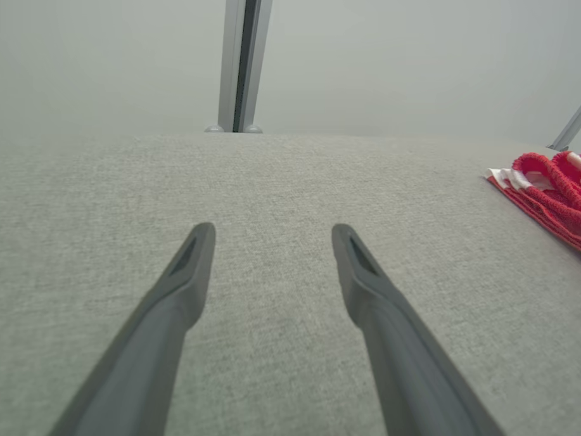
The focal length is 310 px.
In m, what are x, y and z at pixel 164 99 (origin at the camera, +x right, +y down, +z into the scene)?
(-0.204, -0.191, 0.491)

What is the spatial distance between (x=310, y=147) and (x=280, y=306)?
166 mm

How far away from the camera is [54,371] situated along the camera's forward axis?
9.4 cm

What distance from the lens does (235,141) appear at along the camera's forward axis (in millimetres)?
249

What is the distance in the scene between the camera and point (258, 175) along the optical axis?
0.687 feet

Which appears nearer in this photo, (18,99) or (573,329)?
(573,329)

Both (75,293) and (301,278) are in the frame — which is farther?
(301,278)

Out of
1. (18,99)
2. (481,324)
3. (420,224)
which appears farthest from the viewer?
(18,99)

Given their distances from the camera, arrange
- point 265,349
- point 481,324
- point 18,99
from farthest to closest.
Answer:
point 18,99
point 481,324
point 265,349

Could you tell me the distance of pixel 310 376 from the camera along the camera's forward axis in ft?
0.36

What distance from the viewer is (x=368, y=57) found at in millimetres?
580

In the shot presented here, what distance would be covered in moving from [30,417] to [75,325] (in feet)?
0.10

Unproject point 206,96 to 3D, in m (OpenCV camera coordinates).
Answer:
(-0.141, -0.203, 0.513)

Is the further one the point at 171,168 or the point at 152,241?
the point at 171,168

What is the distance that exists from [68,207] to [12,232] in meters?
0.03

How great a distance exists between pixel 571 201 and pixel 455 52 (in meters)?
0.56

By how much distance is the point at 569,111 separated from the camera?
93.3 cm

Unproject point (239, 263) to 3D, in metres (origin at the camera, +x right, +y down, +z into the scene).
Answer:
(-0.023, 0.021, 0.143)

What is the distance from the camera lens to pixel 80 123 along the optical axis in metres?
0.47

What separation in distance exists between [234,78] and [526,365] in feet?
1.72

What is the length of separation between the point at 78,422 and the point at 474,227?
0.22 m

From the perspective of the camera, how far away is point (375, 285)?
81 mm

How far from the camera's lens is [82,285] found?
4.67 inches
